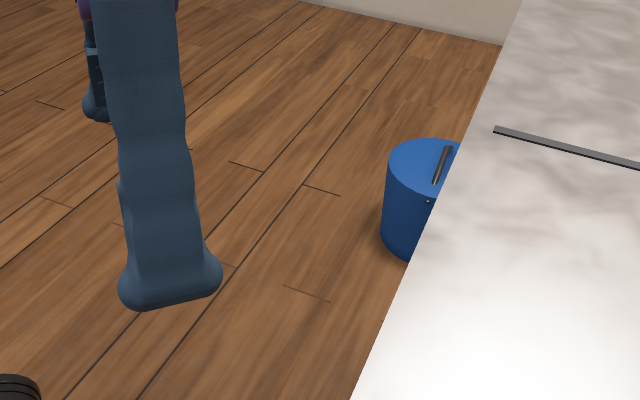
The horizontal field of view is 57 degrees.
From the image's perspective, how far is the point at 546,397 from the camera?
0.930 ft

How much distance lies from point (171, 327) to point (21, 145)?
92.7 cm

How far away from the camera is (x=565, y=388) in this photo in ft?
0.94

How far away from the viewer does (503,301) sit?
1.085ft

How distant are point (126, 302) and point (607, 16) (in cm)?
71.8

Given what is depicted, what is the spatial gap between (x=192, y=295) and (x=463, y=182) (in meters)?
0.28

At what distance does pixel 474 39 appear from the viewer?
9.231ft

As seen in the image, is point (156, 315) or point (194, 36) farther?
point (194, 36)

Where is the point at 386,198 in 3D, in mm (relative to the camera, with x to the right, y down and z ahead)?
(176, -4, 1553)

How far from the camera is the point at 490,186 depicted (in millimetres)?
417

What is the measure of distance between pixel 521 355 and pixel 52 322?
50.19 inches

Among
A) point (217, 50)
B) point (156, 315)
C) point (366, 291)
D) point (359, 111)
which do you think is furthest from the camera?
point (217, 50)

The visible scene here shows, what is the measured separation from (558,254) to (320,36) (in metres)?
2.48

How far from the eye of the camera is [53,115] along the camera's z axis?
202.2 centimetres

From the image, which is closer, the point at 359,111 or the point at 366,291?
the point at 366,291

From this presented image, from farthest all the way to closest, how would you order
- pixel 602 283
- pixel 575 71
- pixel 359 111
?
pixel 359 111, pixel 575 71, pixel 602 283

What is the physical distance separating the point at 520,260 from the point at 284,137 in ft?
5.56

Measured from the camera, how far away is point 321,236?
1.63m

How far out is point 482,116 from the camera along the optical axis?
49.5 cm

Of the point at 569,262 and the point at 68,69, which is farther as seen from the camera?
the point at 68,69

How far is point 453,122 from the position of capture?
2180mm

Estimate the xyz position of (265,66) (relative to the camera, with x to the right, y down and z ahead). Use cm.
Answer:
(-22.6, -55.3, 243.1)

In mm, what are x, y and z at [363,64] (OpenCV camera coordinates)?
(186, -580, 2513)
